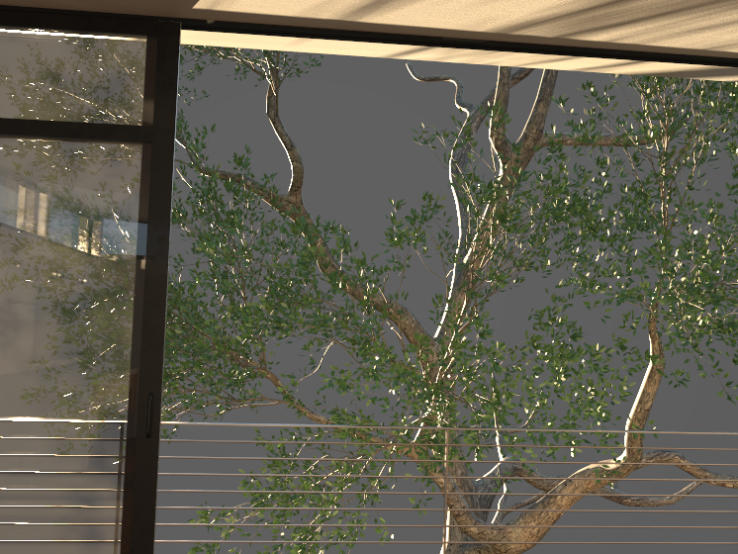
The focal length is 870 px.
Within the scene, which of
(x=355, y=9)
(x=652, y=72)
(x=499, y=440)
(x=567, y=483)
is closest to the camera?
(x=355, y=9)

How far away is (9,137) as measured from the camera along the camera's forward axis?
11.3ft

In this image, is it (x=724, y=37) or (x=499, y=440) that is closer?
(x=724, y=37)

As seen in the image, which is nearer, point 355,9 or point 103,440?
point 355,9

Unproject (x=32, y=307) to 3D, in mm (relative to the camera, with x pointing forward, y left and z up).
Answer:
(3421, 1295, -115)

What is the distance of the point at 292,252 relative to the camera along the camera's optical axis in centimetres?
973

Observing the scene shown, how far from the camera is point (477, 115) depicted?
1503 cm

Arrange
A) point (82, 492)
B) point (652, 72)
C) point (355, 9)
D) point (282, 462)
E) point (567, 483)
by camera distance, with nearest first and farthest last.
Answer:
1. point (355, 9)
2. point (82, 492)
3. point (652, 72)
4. point (282, 462)
5. point (567, 483)

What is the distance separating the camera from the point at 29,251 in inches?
135

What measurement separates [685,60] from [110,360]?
2.72 meters

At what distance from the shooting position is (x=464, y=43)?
364 cm

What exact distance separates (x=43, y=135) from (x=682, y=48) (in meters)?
2.60

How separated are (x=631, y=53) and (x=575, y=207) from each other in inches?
183

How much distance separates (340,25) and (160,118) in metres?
0.81

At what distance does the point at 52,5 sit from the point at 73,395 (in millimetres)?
1510

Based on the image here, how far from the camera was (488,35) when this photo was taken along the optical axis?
11.5 ft

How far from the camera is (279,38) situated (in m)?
3.91

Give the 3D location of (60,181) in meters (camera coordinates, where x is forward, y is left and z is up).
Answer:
(3.46, 1.20, 0.37)

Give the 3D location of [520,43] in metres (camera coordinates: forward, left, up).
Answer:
(3.63, -0.64, 0.98)

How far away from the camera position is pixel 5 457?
11.1 feet

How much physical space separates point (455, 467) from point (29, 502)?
9.78 meters

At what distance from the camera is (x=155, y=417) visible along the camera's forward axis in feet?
11.2

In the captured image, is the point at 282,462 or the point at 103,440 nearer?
the point at 103,440
